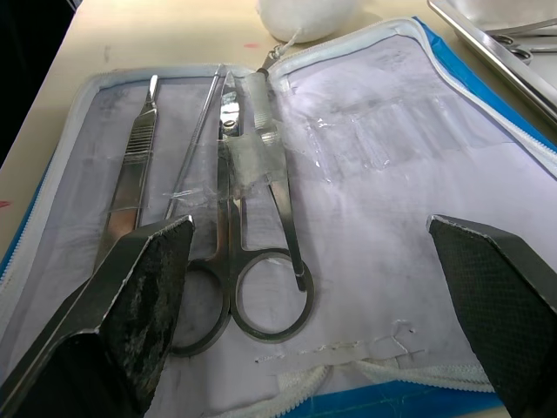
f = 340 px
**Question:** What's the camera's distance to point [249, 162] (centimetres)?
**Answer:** 12.5 cm

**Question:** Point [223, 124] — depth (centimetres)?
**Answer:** 14.1 cm

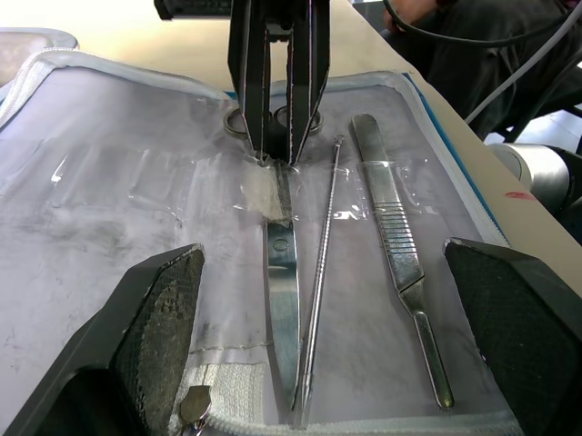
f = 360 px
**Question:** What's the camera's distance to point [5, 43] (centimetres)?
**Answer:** 25.2 cm

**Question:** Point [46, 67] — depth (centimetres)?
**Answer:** 16.9 cm

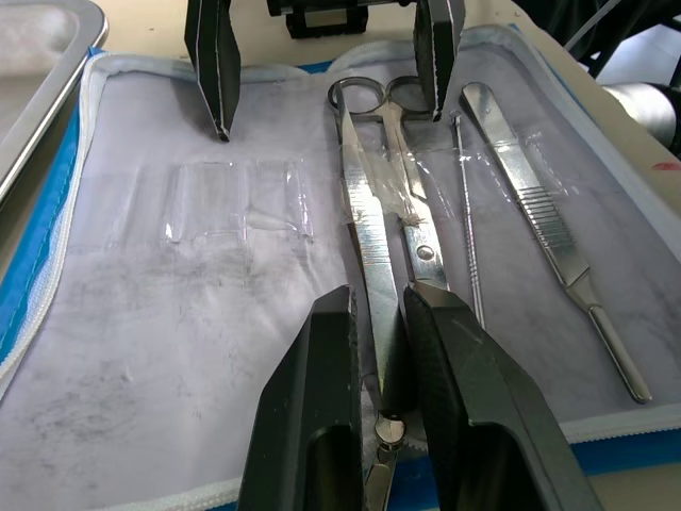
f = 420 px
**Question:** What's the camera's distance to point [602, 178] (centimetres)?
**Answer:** 12.5 cm

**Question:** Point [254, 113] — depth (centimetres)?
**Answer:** 15.3 cm

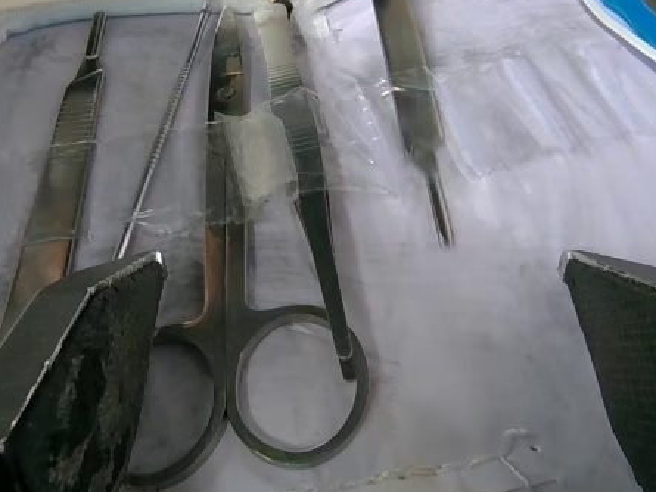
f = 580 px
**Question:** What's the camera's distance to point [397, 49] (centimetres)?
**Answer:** 13.8 cm

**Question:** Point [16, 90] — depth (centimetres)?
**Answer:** 14.5 cm

